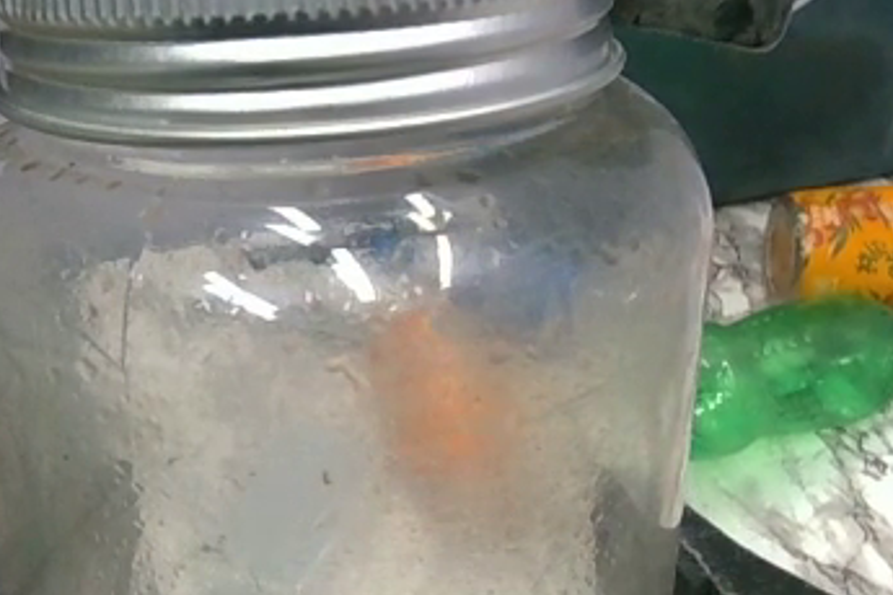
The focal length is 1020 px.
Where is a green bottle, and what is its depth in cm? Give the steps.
Position in the image: (793, 366)
Endpoints: (808, 304), (838, 424)
Span in pixels = √((838 - 808)² + (424 - 304)²) = 124 px
True span ≈ 5.9 cm
Depth = focal length × true span / span in pixels = 1020 × 5.9 / 124 = 48.5 cm
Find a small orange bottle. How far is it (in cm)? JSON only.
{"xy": [886, 241], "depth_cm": 49.6}
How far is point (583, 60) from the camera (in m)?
0.07
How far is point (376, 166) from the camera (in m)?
0.07
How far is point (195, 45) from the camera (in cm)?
6.3
